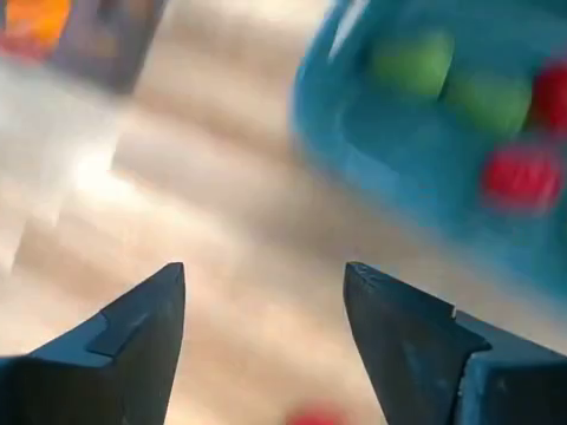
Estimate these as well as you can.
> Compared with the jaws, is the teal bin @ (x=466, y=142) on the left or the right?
Right.
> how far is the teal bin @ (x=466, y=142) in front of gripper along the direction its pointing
4.4 inches.
